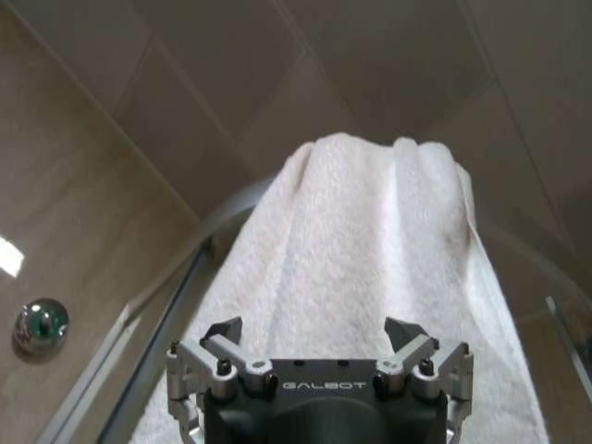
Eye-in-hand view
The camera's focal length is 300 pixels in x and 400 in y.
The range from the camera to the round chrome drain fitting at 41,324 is 0.634 meters.
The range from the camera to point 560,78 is 0.606 meters.
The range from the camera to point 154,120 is 0.903 meters.
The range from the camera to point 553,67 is 0.600 meters.
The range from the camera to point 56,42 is 0.858 meters.
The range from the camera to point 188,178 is 0.977 meters.
